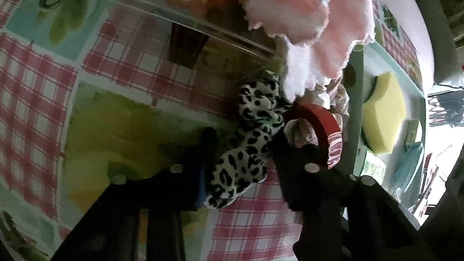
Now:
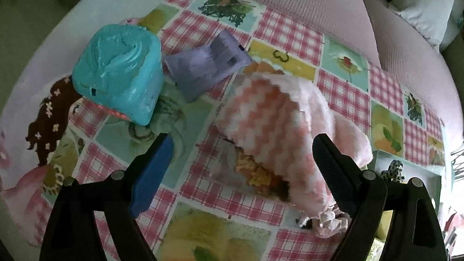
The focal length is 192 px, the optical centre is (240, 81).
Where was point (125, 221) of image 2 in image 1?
on the gripper
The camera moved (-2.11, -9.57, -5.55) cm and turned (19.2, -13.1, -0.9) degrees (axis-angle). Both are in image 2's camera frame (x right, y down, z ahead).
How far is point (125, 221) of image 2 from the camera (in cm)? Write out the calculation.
Same point in image 1: it moves with the camera, so can't triangulate
Depth ≈ 4.4 cm
